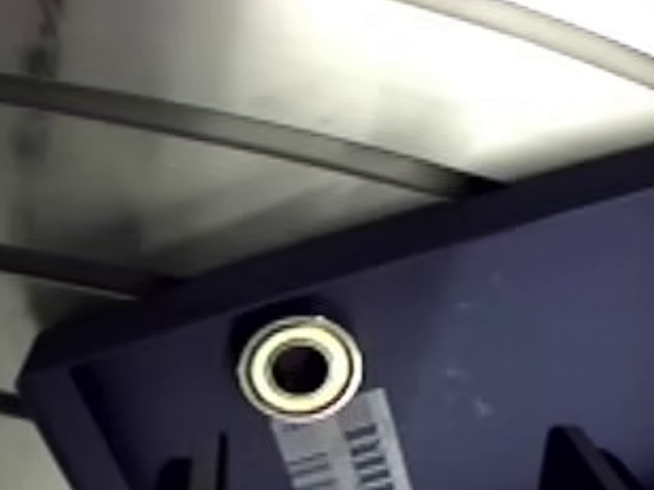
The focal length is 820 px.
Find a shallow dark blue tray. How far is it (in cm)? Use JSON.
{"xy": [542, 303], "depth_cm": 23.2}
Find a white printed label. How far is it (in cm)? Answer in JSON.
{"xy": [339, 450], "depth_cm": 25.5}
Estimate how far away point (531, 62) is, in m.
0.201
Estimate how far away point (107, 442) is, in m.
0.245
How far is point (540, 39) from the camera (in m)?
0.204
